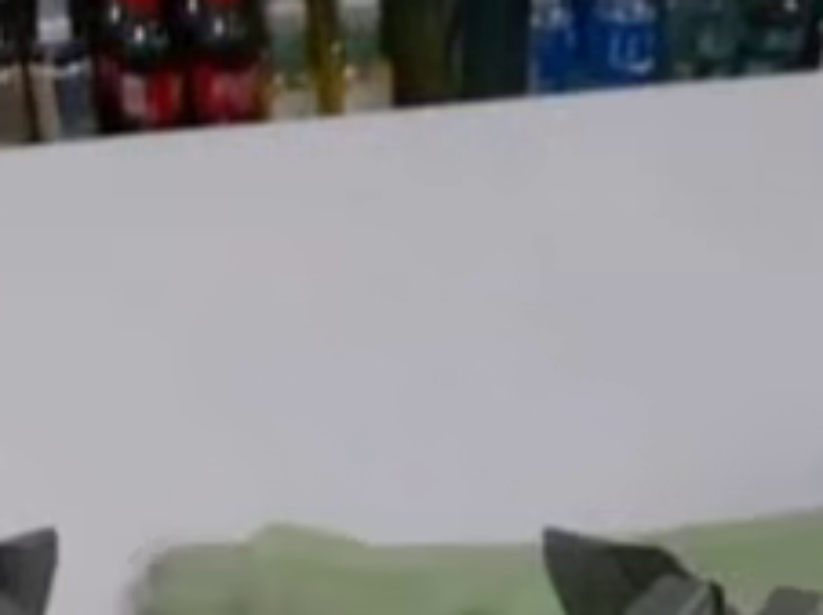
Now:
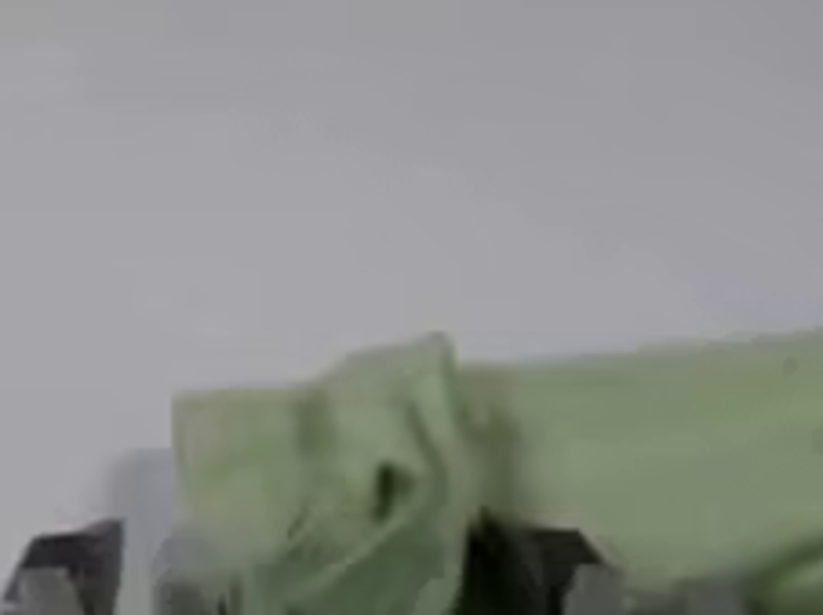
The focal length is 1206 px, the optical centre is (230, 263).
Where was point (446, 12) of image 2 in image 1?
[483, 259]
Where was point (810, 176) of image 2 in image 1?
out of view
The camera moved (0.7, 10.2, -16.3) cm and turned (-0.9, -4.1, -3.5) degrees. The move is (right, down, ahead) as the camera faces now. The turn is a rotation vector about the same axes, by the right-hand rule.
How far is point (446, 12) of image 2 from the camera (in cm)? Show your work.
Same point in image 1: (483, 259)
Lens distortion: small
Without the rotation = (483, 259) rotated by (0.9, 4.1, 3.5) degrees = (575, 258)
Shift in y = 258 - 12 = 246 px
Pixels from centre = 258 - 263 = -5 px
Depth = (focal length * move down - pixels from centre * move ahead) / shift = (1206 * 10.2 - (-5) * (-16.3)) / 246 = (12301.2 - 81.5) / 246 = 12219.7 / 246 = 49.7 cm
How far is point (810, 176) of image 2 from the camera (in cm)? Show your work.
Same point in image 1: out of view, so can't triangulate
Depth by eye ≈ 37.4 cm
